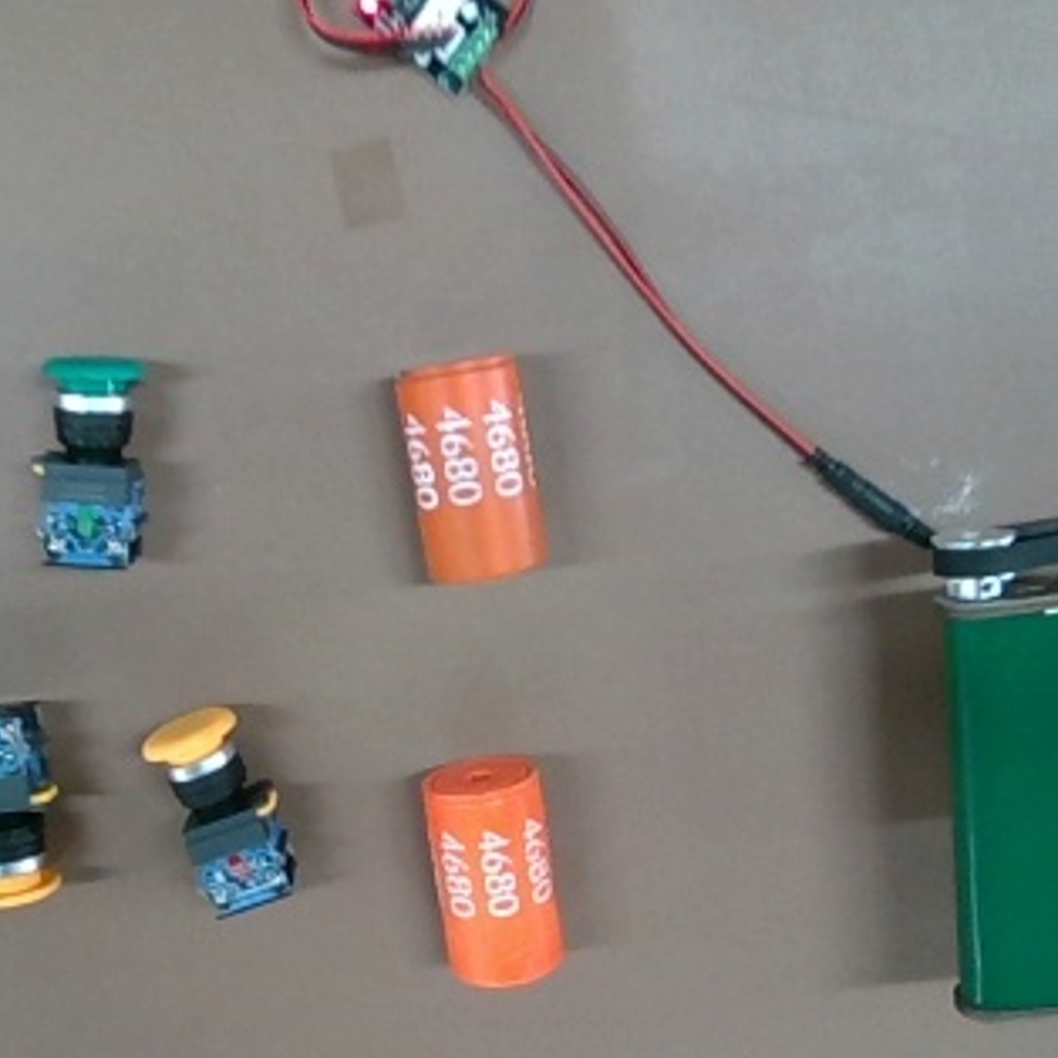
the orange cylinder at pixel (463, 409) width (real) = 1.7 in
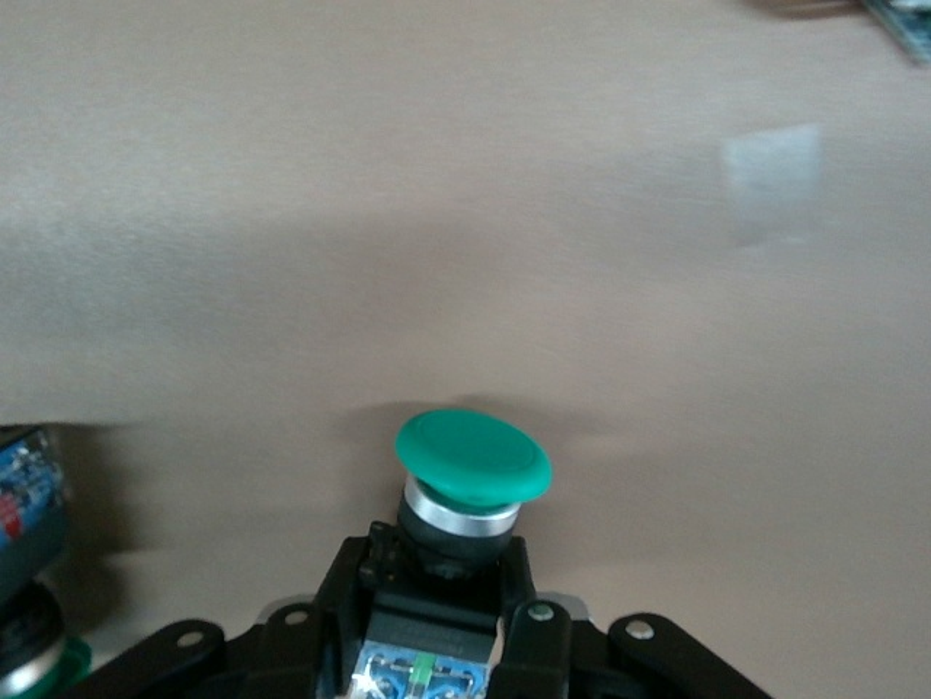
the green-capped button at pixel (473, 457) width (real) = 1.5 in
